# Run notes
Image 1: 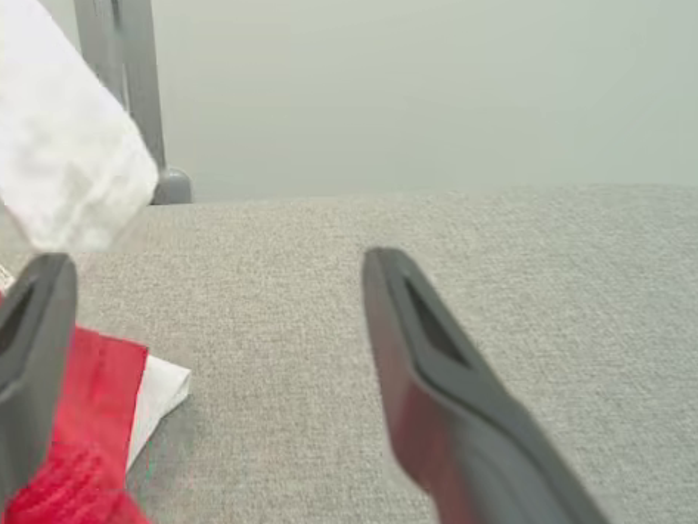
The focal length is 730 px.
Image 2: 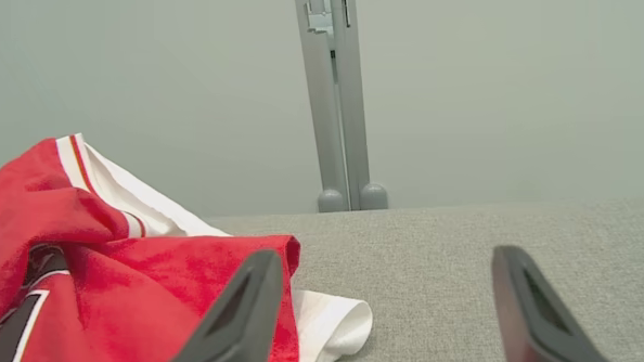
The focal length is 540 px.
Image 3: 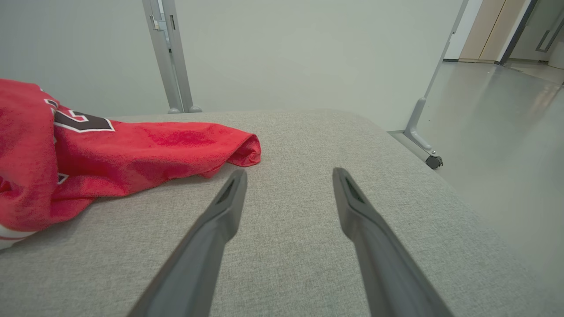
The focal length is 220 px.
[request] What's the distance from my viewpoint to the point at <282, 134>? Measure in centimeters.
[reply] 35.2
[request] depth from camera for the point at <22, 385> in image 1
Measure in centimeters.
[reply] 7.8
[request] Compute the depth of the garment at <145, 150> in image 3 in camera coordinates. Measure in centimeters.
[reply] 22.2
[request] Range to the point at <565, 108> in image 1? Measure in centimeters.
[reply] 79.4
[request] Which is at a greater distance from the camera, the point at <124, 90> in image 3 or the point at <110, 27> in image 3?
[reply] point at <124, 90> in image 3
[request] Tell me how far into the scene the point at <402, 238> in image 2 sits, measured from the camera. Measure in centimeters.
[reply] 39.3
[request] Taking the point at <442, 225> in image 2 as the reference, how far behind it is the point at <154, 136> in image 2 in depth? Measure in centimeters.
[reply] 32.4
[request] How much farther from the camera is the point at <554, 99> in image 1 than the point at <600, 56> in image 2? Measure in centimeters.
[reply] 16.0
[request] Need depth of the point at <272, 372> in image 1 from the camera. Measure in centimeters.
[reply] 30.5
